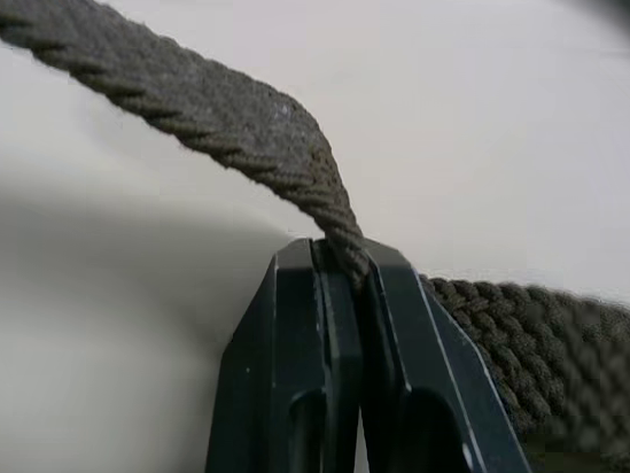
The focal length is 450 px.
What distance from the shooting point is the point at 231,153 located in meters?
0.066

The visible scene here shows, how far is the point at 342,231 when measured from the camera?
0.234ft

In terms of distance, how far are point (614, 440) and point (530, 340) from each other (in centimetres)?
2.2

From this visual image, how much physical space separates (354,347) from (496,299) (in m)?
0.040

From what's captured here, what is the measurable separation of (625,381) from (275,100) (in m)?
0.081

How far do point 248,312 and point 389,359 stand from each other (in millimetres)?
22

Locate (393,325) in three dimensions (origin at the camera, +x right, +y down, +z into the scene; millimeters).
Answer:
(11, 12, 62)

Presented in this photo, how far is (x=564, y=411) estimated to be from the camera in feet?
0.254

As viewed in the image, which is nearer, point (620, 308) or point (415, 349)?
point (415, 349)

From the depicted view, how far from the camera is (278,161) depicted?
70mm

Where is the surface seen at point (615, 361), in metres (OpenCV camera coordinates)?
(0.055, 0.023, 0.082)

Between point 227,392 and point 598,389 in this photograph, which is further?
point 598,389

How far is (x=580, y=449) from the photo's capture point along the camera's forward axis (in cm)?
7.8

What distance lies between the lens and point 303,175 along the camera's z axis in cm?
7.1

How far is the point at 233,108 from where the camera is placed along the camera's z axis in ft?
0.229

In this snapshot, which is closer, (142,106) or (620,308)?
(142,106)

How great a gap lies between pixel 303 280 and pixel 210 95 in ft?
0.103

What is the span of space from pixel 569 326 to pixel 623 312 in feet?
0.046

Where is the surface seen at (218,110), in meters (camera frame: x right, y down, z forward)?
(-0.015, -0.019, 0.068)

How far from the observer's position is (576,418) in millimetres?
77

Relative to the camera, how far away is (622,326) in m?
0.085
